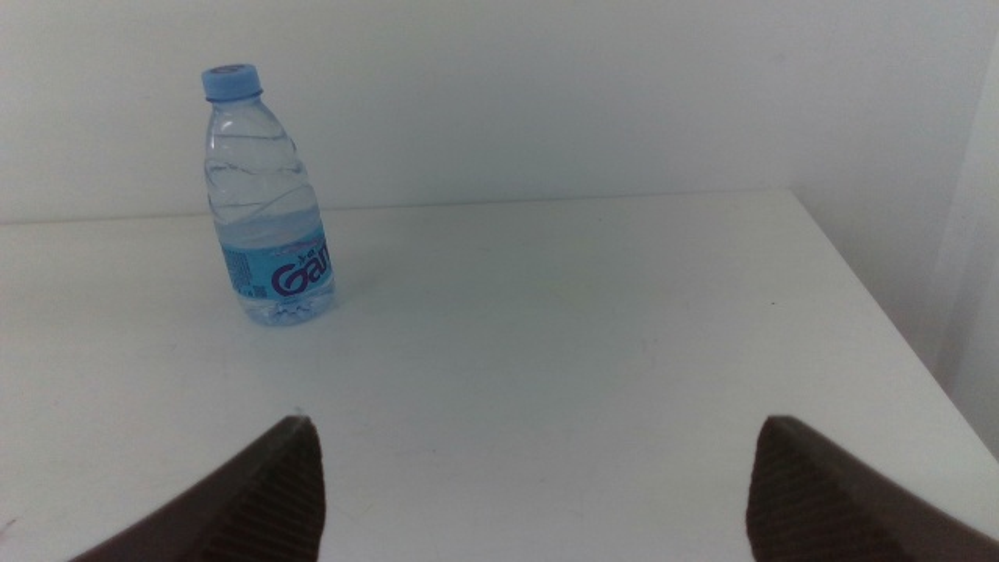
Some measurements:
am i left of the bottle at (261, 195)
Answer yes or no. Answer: no
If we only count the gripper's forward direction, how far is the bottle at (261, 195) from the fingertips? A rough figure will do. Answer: 33 centimetres
